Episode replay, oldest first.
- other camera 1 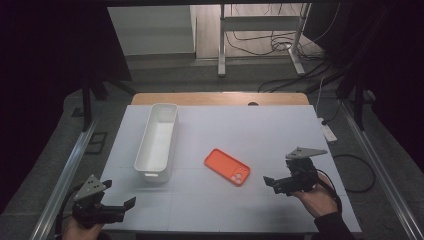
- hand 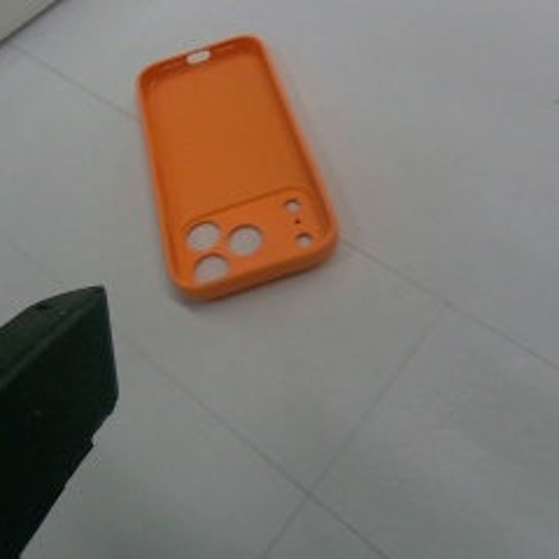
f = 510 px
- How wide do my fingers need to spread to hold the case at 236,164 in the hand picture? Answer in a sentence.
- The real width of the case at 236,164 in the hand picture is roughly 0.078m.
